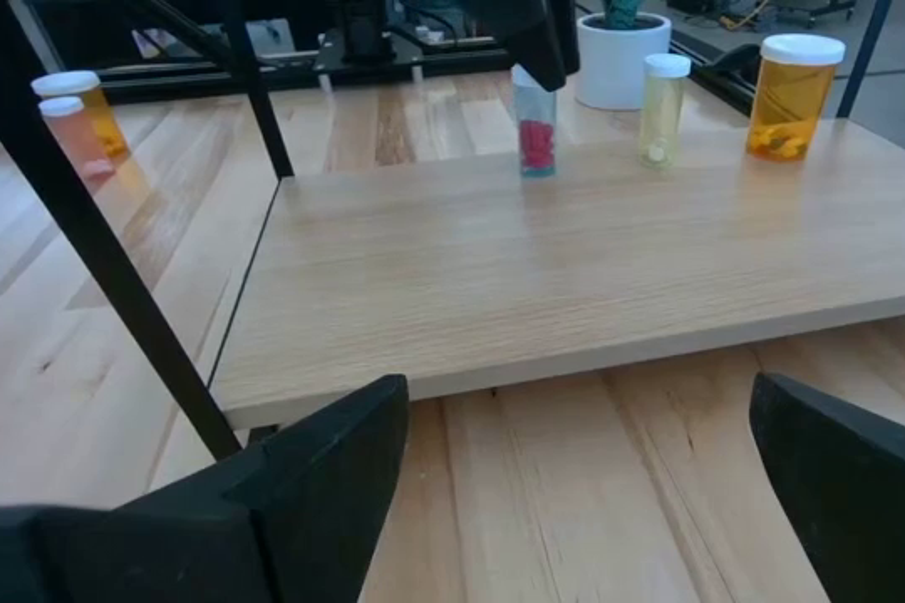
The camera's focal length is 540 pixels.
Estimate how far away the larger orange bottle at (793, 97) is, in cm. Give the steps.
Physical size ≈ 4.1 cm
Opposite edges: (757, 92), (823, 102)
Size in the image = √((823 − 757)² + (102 − 92)²) = 67 px
Distance = focal length × physical size / size in the image = 540 × 4.1 / 67 = 33.0 cm
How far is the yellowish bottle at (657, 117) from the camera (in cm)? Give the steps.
Physical size ≈ 7.0 cm
Opposite edges: (650, 163), (668, 54)
Size in the image = √((668 − 650)² + (163 − 54)²) = 110 px
Distance = focal length × physical size / size in the image = 540 × 7.0 / 110 = 34.4 cm
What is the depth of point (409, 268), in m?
0.279
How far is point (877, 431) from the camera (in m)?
0.077
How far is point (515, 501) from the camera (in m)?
0.224
